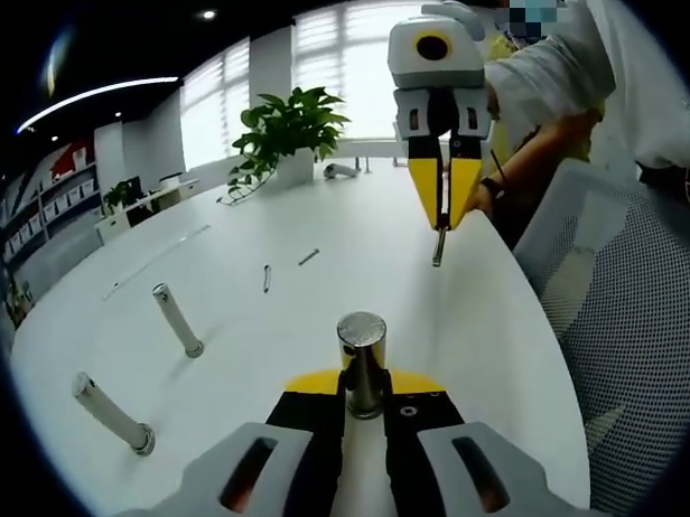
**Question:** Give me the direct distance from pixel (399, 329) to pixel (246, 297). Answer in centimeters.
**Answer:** 15.0 cm

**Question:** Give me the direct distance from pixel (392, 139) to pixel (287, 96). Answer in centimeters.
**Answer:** 130.1 cm

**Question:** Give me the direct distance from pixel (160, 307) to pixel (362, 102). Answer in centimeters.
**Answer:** 247.9 cm

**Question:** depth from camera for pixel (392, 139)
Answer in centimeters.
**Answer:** 206.2 cm

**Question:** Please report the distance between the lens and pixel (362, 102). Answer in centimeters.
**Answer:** 199.6 cm

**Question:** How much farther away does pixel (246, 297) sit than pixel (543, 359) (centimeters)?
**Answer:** 10.7 cm

